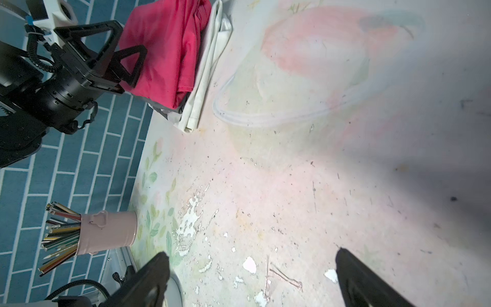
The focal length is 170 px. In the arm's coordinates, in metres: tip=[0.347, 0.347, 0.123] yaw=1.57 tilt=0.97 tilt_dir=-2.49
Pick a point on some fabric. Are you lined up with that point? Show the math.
Fabric: at (219, 29)
Where the gripper would land if it went straight down: (318, 234)
Gap right in the image ≈ -0.134 m
Gap up in the image ≈ 0.319 m
Image right, in the arm's axes = (cos(yaw), sin(yaw)) = (cos(1.57), sin(1.57)) = (0.001, 1.000)
Image up, in the arm's axes = (-sin(yaw), cos(yaw)) = (-1.000, 0.001)
Move = gap right · image right + gap up · image up = -0.134 · (0.001, 1.000) + 0.319 · (-1.000, 0.001) = (-0.319, -0.134) m
Goal = tip + move = (0.347, 0.347) + (-0.319, -0.134) = (0.028, 0.213) m
Distance to move = √((-0.319)² + (-0.134)²) = 0.346 m
Lined up (within 0.02 m)? 0.346 ≥ 0.02, so no
